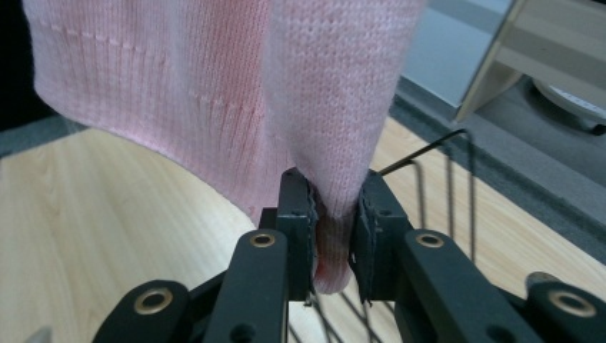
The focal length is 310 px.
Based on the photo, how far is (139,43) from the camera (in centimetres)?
13.2

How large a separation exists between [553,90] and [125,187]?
1.805 metres

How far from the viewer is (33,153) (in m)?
0.428

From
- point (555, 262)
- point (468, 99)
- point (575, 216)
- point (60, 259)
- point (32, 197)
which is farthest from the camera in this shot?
point (468, 99)

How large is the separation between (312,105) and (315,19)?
20 millimetres

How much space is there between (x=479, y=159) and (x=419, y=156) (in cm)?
100.3

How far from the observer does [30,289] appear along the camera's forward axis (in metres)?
0.309

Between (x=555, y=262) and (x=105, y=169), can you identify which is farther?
(x=105, y=169)

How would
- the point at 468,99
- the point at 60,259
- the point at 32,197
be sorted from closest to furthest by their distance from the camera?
1. the point at 60,259
2. the point at 32,197
3. the point at 468,99

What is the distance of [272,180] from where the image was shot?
14.3 cm

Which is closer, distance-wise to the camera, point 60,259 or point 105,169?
point 60,259

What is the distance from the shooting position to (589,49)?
0.983 m

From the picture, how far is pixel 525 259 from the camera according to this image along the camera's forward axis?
35.4cm

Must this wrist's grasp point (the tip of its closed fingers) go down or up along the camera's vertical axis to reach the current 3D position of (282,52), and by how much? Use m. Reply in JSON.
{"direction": "up", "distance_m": 0.037}

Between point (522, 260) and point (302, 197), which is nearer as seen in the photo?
point (302, 197)

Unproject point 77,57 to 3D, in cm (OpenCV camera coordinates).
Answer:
(-9.6, -4.9, 13.2)

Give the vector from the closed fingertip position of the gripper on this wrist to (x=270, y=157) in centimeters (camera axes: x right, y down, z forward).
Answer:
(-2.3, -1.5, 2.5)

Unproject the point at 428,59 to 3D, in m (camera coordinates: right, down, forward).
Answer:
(0.576, -0.516, 1.408)

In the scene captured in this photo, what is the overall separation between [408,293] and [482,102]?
169.4cm

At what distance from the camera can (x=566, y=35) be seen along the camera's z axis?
101.2 cm

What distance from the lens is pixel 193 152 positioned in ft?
0.538

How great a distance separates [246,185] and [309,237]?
8.9 centimetres

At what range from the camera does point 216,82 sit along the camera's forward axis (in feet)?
0.424

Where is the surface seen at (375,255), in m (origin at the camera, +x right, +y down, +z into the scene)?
(0.019, 0.021, 0.078)

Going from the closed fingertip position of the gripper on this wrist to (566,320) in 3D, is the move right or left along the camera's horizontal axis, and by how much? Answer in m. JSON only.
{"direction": "right", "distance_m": 0.034}

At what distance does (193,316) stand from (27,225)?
1.371 ft

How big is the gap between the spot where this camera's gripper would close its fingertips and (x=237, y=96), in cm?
5.8
